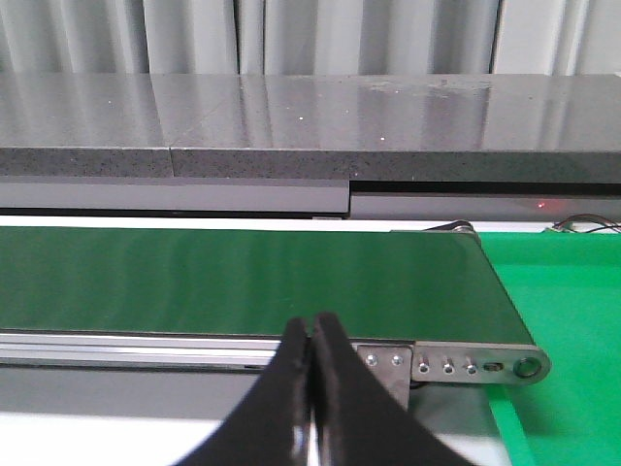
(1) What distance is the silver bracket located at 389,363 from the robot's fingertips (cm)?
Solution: 19.8 centimetres
